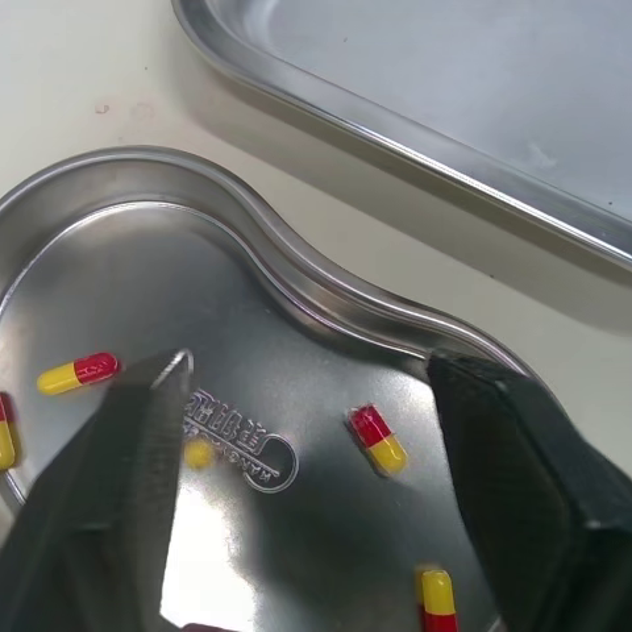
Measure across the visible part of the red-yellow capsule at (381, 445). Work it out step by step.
Physical size ≈ 1.8 cm
Opposite edges: (359, 409), (397, 470)
Size in the image = sqrt((397 - 359)^2 + (470 - 409)^2) = 72 px
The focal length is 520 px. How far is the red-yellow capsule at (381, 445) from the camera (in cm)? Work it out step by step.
Depth = focal length * physical size / size in the image = 520 * 1.8 / 72 = 13.0 cm
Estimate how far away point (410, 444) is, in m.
0.138
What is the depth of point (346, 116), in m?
0.145
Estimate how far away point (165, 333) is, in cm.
15.3
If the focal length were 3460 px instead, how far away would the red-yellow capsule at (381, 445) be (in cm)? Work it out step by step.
Depth = focal length * physical size / size in the image = 3460 * 1.8 / 72 = 86.5 cm
